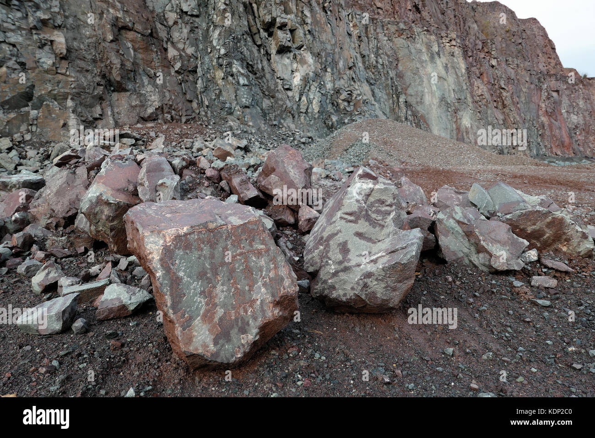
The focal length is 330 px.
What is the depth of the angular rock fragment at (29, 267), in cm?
459.8
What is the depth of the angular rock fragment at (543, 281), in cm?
424.2
